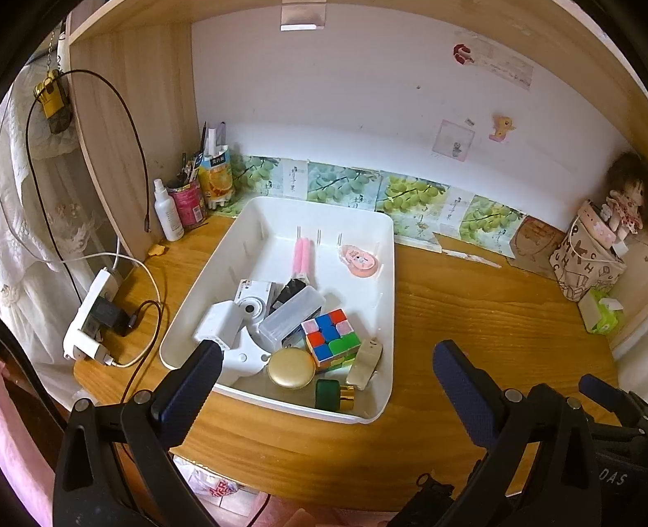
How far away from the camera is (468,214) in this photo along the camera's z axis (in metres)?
0.501

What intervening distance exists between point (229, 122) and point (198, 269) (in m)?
0.322

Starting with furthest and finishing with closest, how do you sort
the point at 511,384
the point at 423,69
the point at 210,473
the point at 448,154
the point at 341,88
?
the point at 448,154, the point at 341,88, the point at 423,69, the point at 511,384, the point at 210,473

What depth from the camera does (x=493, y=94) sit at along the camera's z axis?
0.306 meters

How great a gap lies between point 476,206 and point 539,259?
0.861 ft

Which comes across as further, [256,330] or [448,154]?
[448,154]

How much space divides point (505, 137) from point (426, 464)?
56.1 centimetres

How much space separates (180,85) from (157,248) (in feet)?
1.139

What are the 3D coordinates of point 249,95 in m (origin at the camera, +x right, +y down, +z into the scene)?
(-0.151, -0.342, 0.415)

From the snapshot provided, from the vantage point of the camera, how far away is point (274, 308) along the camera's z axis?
0.330 m

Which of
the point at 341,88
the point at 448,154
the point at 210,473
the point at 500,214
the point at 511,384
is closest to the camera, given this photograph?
the point at 210,473

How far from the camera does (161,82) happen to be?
308 mm

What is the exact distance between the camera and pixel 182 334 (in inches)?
10.00

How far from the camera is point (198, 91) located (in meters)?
0.411

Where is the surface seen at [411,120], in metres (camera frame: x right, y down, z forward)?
(0.163, -0.268, 0.396)

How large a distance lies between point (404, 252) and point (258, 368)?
0.336 meters

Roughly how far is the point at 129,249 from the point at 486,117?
71.3 centimetres

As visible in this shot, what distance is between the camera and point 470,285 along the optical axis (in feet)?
1.382

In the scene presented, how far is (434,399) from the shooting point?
0.905 ft

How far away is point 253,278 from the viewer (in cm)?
40.0

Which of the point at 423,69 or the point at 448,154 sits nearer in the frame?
the point at 423,69

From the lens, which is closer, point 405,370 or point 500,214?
point 405,370

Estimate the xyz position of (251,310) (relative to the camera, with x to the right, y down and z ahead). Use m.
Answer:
(-0.100, 0.064, 0.334)
